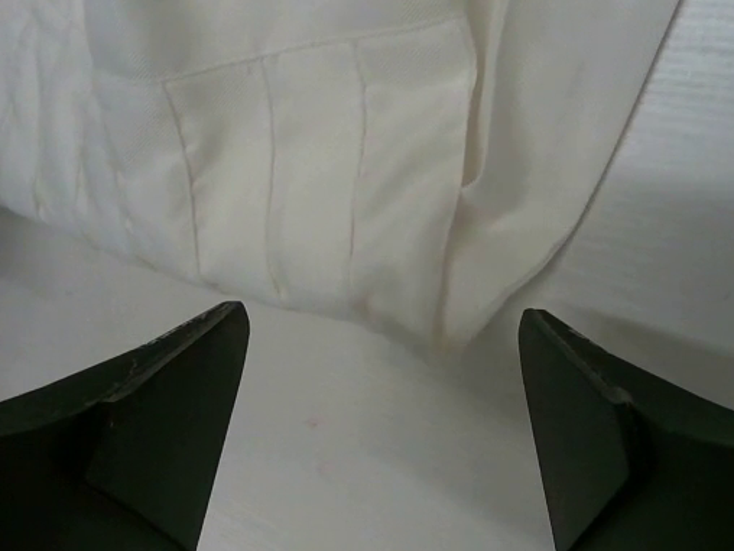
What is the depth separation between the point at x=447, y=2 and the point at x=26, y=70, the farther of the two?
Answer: Just about 13.7cm.
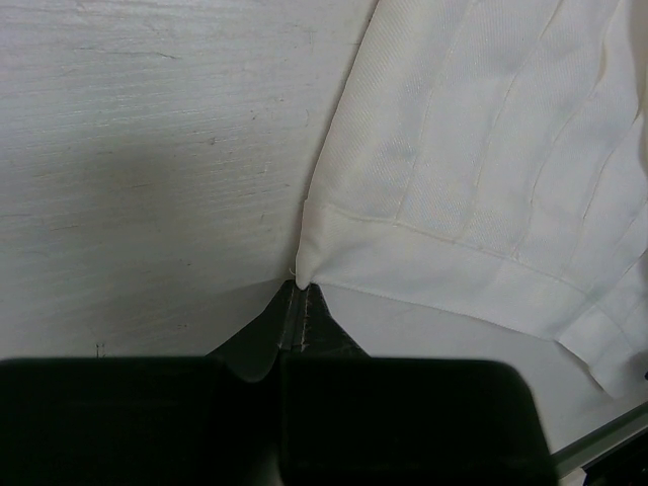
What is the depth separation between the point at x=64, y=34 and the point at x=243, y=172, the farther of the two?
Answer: Just about 3.1cm.
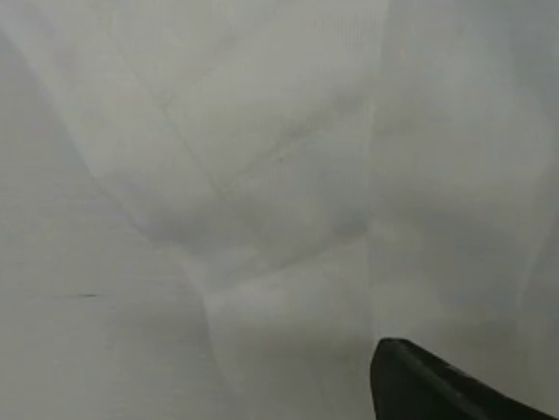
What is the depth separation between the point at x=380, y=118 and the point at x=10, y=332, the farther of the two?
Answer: Just about 4.6cm.
